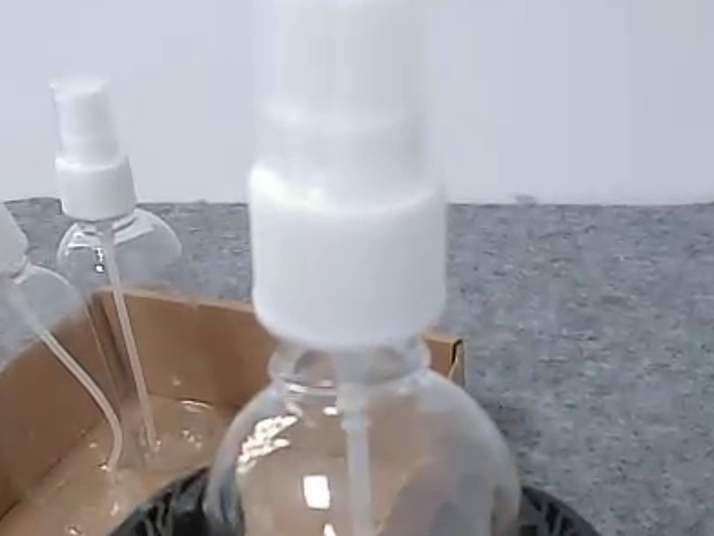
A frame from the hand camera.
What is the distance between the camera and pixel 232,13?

Around 46.0cm.

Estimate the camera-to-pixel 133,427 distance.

Roughly 31.1cm from the viewpoint.

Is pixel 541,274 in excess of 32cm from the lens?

yep

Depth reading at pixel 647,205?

The camera is 45.8cm from pixel 647,205.

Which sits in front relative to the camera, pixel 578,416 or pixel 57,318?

Pixel 57,318, it seems.

